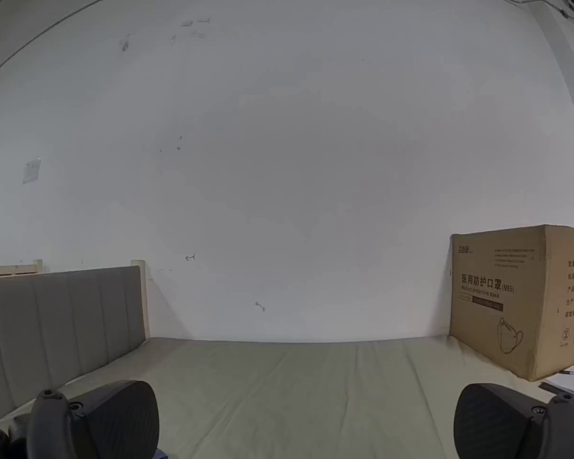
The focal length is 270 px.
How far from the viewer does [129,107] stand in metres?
1.311

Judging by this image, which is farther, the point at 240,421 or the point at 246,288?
the point at 246,288

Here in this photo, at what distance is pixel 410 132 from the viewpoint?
120.4cm

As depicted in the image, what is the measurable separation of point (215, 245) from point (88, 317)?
25.08 inches

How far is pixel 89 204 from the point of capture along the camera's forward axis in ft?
4.173

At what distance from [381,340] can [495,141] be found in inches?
49.74

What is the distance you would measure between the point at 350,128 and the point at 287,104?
0.329 m

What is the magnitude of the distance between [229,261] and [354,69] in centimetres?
117.1

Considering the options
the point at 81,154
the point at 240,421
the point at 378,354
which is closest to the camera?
the point at 240,421

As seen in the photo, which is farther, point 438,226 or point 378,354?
point 438,226

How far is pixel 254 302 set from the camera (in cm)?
118.2

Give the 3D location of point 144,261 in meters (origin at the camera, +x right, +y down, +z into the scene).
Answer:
(-0.714, 0.148, 1.225)

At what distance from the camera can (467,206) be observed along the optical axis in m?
1.159

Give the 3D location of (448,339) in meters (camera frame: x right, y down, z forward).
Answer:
(0.745, 0.499, 1.026)

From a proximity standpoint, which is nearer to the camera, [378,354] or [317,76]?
[378,354]

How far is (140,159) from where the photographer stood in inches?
50.19

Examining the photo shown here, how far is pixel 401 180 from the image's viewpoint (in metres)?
1.192

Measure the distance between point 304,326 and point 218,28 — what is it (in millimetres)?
1757

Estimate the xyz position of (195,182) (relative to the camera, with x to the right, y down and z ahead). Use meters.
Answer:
(-0.437, -0.229, 1.247)

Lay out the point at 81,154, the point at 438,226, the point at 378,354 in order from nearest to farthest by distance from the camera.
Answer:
the point at 378,354 < the point at 438,226 < the point at 81,154

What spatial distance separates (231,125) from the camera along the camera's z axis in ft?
4.136

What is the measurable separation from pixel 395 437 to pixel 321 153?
1131 mm

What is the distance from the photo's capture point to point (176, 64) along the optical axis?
1.320 metres
